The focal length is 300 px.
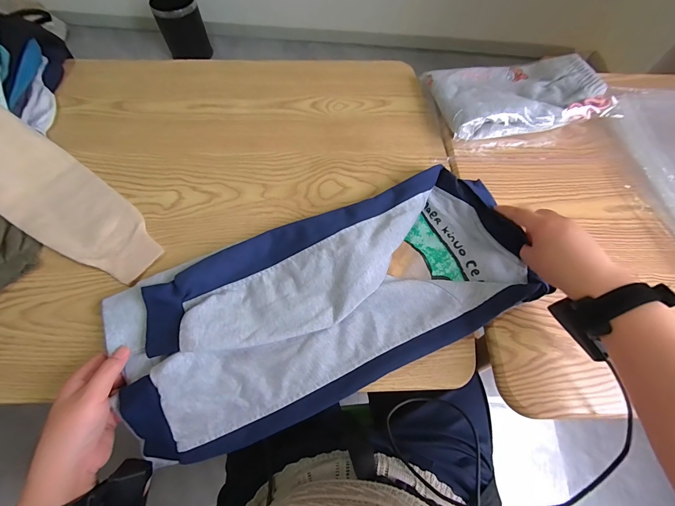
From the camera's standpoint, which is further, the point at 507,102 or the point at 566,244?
the point at 507,102

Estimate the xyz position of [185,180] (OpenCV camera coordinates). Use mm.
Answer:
(-237, -112, 471)

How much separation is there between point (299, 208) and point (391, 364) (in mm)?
251

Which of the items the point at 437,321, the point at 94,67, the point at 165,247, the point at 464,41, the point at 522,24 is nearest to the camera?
the point at 437,321

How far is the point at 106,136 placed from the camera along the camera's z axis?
0.502 metres

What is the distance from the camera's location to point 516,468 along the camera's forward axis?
93.9cm

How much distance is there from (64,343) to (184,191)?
243 millimetres

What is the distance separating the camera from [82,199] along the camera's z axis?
44.2 cm

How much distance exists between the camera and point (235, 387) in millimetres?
340

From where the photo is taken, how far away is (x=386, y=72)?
602 mm

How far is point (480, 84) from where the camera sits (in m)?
0.533

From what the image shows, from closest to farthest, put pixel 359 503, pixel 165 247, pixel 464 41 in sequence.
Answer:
pixel 359 503, pixel 165 247, pixel 464 41

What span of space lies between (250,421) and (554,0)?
8.272 ft

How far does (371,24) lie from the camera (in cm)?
208.2

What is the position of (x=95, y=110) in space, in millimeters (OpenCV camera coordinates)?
(-429, -253, 537)

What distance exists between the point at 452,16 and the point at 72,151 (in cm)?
237.8

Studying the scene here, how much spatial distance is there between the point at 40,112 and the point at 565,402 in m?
0.865

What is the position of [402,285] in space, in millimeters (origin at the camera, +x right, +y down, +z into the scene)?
(81, 40, 374)

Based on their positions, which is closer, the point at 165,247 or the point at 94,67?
the point at 165,247

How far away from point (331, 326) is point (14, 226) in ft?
1.477

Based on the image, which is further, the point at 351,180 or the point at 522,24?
the point at 522,24

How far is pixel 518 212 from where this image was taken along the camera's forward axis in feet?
1.222

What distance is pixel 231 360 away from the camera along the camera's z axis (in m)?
0.350
